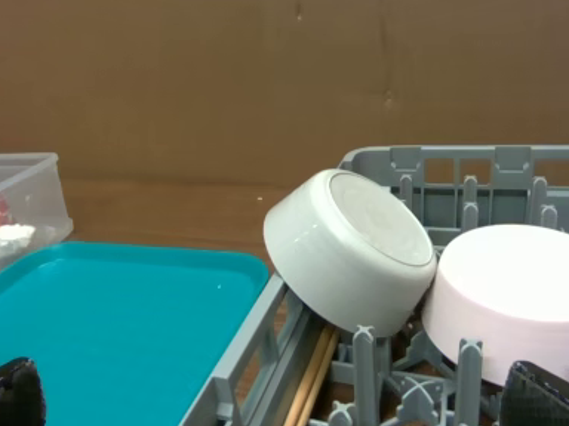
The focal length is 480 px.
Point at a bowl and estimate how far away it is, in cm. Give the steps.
Position in the image: (348, 243)
Endpoints: (292, 192), (411, 310)
Span in pixels = √((411 - 292)² + (310 - 192)²) = 168 px
True span ≈ 9.9 cm
Distance from the camera = focal length · true span / span in pixels = 480 · 9.9 / 168 = 28.3 cm
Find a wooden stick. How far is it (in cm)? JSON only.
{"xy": [301, 394], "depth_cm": 29.0}
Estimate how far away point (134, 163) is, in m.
0.79
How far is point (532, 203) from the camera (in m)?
0.43
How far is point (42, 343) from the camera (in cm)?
42.0
